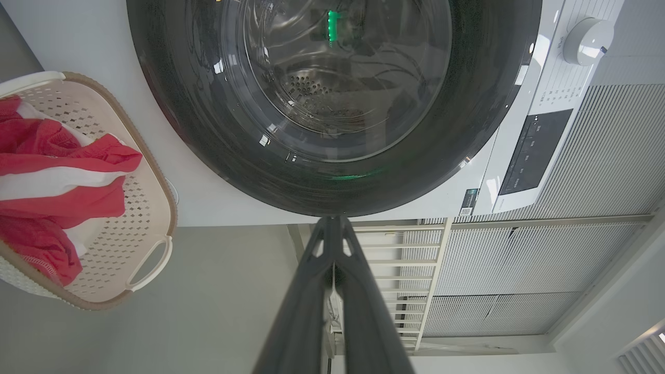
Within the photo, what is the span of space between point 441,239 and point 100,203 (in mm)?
1753

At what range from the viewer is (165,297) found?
0.656m

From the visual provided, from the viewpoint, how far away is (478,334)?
8.445 feet

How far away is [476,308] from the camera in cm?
233.0

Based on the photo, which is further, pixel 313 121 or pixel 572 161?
pixel 572 161

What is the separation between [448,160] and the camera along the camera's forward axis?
388mm

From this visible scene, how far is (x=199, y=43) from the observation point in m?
0.330

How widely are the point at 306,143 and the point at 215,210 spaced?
220 millimetres

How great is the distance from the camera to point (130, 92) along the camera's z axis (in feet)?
1.235

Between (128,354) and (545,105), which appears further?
(128,354)

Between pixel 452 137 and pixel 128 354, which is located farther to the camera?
pixel 128 354

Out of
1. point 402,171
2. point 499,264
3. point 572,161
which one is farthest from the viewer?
point 499,264

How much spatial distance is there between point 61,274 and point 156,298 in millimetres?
372

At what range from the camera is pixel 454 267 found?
6.684ft

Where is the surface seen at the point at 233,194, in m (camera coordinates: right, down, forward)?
(-0.181, -0.007, 0.456)

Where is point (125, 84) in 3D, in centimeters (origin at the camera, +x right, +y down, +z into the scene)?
(-31.8, -17.4, 37.1)

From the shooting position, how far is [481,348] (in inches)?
97.50

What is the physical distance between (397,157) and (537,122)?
22.3 centimetres

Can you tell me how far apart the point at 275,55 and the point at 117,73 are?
0.243 metres

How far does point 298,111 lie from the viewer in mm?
416

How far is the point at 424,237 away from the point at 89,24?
5.919ft

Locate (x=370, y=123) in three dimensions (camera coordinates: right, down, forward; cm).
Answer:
(6.1, -12.2, 41.3)

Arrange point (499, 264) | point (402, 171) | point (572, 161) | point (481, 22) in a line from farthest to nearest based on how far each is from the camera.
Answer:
point (499, 264) > point (572, 161) > point (402, 171) > point (481, 22)
